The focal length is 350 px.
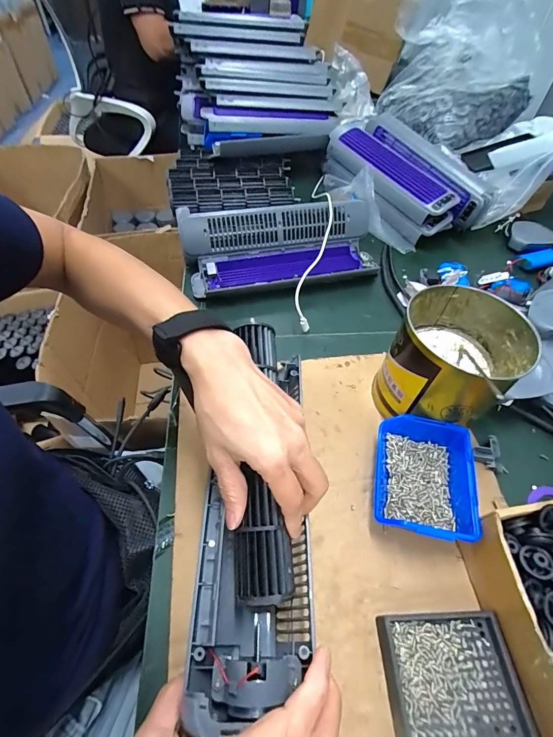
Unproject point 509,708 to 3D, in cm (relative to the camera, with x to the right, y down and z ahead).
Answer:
(16.6, 24.3, 25.0)

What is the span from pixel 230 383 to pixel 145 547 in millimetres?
237

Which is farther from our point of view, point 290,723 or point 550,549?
point 550,549

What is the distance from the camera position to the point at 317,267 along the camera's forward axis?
527 mm

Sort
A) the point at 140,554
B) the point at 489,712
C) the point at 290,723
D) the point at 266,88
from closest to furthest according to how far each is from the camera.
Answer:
1. the point at 290,723
2. the point at 489,712
3. the point at 140,554
4. the point at 266,88

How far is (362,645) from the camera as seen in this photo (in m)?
0.280

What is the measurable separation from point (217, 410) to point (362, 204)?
441mm

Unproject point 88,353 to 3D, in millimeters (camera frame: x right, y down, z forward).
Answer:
(-529, -42, 988)

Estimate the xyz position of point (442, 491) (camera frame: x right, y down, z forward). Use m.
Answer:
(0.162, 0.120, 0.344)

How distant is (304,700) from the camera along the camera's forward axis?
0.626 feet

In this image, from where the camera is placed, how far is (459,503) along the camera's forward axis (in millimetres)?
337

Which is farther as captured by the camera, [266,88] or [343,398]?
[266,88]

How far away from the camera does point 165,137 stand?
47.16 inches

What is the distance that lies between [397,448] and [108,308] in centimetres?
30.7

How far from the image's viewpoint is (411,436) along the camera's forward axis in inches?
14.56

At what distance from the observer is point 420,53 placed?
64.2cm

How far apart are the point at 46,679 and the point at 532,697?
37.9 centimetres

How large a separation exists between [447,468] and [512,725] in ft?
0.607

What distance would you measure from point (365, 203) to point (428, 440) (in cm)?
37.1

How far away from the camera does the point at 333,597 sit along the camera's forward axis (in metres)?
0.298

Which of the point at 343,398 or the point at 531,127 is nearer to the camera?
the point at 343,398

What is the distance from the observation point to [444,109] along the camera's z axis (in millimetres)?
654

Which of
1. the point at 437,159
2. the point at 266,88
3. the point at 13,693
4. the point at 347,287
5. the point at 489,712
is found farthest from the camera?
the point at 266,88
